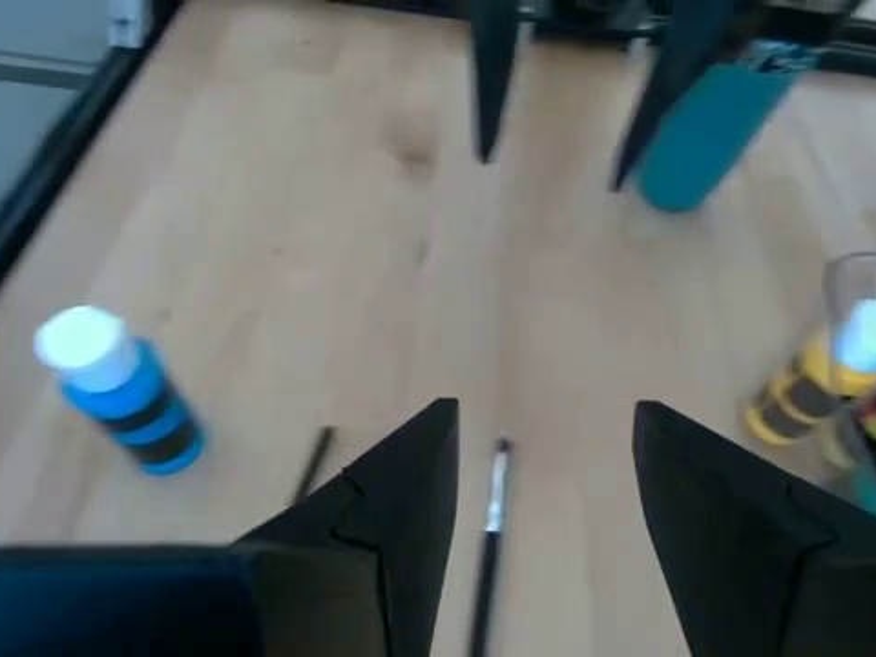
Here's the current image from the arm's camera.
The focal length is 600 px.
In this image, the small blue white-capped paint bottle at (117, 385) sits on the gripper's left.
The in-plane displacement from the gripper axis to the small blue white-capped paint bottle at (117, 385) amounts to 0.16 meters to the left and 0.05 meters down.
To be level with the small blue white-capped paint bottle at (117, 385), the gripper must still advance 0.11 meters.
